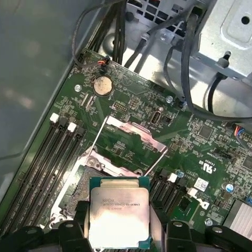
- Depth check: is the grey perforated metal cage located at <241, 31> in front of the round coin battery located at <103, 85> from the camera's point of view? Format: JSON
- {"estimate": true}
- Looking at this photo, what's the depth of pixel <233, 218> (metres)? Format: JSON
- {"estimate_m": 0.225}
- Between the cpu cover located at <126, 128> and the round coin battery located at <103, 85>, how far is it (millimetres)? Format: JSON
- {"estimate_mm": 53}
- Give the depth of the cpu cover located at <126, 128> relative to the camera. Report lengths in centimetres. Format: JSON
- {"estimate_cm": 22.8}
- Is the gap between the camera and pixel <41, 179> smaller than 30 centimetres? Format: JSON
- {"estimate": true}
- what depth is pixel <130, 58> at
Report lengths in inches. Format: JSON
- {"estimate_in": 9.6}
